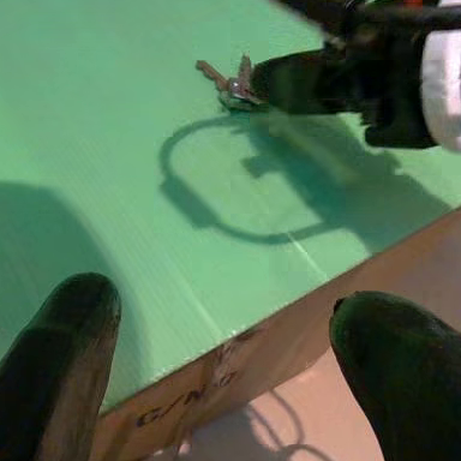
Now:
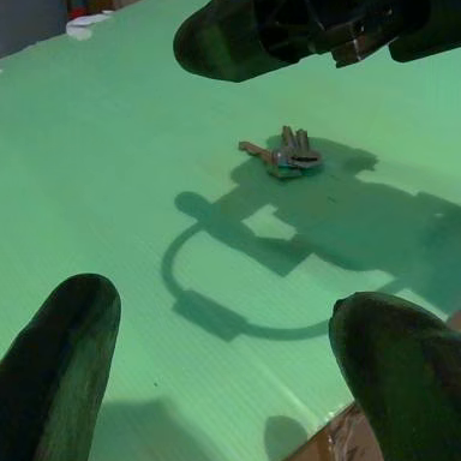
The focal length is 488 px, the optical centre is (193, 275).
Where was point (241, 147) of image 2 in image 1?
[199, 66]
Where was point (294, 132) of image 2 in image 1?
[253, 65]
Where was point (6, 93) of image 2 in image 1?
out of view
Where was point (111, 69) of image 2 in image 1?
out of view
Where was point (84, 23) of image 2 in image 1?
out of view
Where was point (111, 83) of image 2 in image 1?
out of view
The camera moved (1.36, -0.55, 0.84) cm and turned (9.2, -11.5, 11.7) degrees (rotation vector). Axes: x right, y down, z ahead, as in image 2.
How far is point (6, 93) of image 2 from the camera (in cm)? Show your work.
Match in image 1: out of view, so can't triangulate
Estimated depth ≈ 43.7 cm
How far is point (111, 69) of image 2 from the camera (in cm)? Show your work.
Match in image 1: out of view, so can't triangulate
Estimated depth ≈ 44.5 cm
